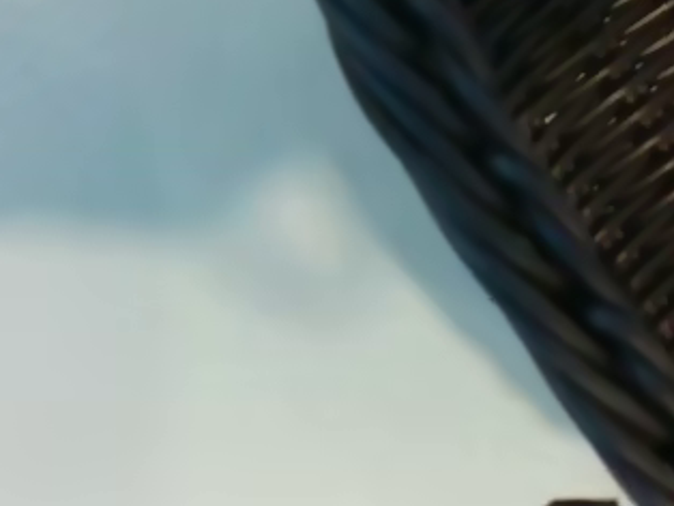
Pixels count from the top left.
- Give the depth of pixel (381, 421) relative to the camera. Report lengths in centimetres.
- 25.7 centimetres
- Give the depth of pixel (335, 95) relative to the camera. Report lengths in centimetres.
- 24.9 centimetres
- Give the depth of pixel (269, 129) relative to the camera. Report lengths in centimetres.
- 24.7 centimetres
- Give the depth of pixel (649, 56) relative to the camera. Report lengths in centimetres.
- 27.2 centimetres
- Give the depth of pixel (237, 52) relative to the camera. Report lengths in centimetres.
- 24.4 centimetres
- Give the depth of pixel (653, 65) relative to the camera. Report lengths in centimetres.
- 27.2 centimetres
